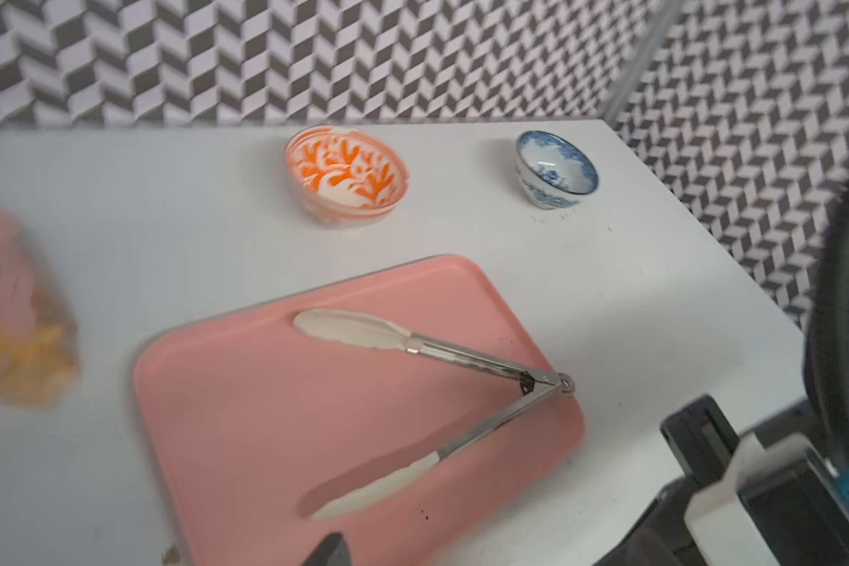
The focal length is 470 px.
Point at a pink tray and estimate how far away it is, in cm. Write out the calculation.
Pixel: (269, 409)
Edge pixels: (174, 503), (516, 386)
Size in the image = sqrt((516 - 174)^2 + (503 - 386)^2) = 361 px
Actual size: about 27.3 cm
Depth = focal length * actual size / size in the image = 470 * 27.3 / 361 = 35.5 cm
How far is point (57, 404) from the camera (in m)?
0.303
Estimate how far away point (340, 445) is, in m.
0.350
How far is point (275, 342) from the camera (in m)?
0.381
